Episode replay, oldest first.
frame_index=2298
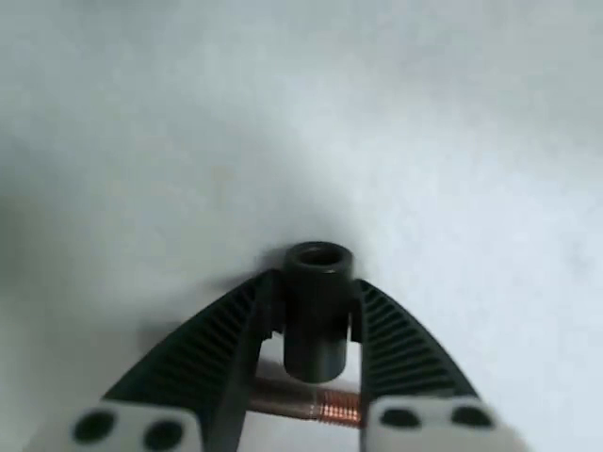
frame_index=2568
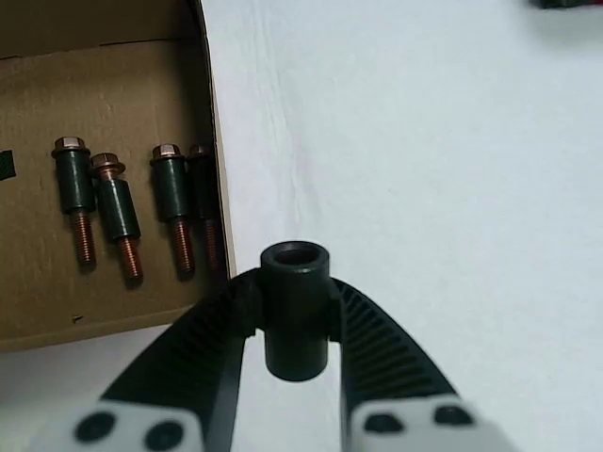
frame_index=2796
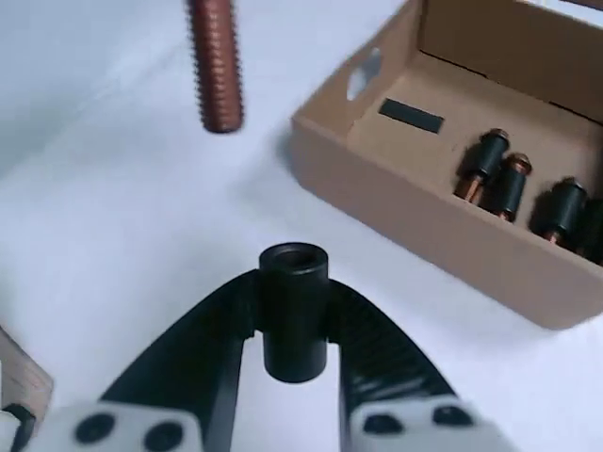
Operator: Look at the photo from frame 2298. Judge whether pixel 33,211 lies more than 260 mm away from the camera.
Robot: no
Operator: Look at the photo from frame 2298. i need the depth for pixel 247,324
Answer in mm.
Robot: 104
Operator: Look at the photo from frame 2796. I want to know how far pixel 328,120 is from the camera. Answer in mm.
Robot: 287
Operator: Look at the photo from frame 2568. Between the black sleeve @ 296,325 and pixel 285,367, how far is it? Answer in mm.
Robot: 17
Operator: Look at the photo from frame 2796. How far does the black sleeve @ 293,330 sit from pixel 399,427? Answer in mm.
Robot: 57
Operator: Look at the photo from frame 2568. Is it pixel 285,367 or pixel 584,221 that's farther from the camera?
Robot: pixel 584,221
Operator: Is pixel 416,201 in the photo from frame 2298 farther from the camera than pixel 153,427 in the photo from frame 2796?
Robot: yes
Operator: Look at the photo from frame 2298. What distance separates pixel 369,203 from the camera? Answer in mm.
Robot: 130
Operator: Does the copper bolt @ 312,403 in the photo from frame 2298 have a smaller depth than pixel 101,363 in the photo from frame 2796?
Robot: yes
